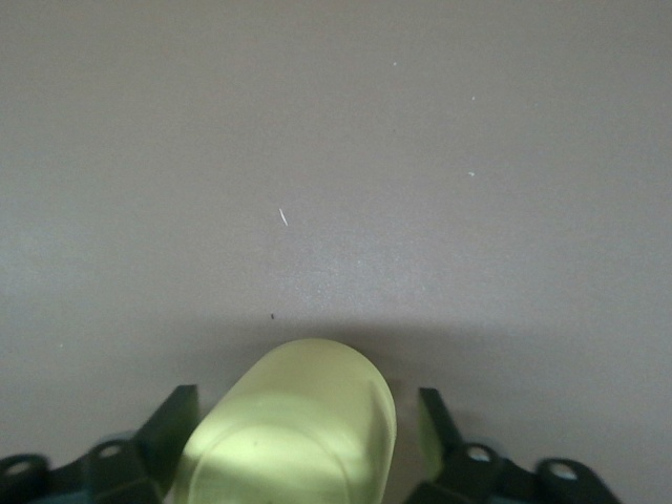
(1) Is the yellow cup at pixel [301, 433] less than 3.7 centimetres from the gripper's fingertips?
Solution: no
